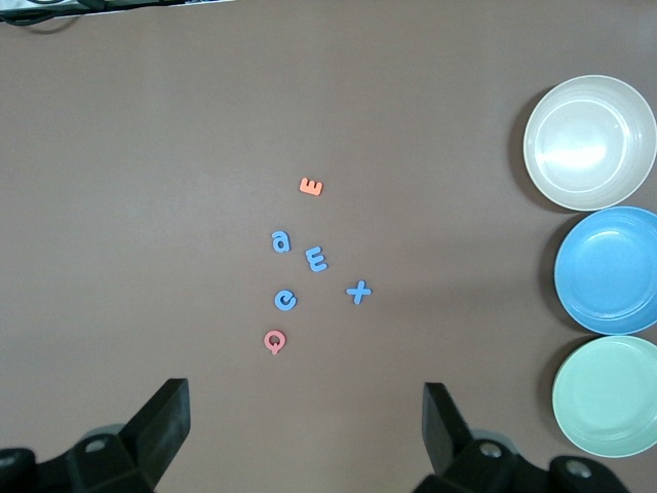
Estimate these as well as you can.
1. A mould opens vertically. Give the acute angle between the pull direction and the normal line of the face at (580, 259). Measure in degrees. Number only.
9
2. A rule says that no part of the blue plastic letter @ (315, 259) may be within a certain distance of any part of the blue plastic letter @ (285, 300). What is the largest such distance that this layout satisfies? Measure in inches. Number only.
1.9
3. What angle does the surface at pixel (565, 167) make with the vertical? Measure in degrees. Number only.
89
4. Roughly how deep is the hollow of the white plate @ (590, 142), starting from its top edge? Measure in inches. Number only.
0.7
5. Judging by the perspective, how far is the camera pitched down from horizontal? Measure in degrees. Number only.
86
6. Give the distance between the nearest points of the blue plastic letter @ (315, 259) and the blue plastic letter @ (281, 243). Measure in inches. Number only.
1.1
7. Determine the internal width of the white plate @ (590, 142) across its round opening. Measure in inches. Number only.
7.2
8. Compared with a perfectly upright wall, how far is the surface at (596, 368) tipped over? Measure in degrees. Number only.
87
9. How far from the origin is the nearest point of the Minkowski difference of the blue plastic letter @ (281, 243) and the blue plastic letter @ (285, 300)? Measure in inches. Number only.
2.4
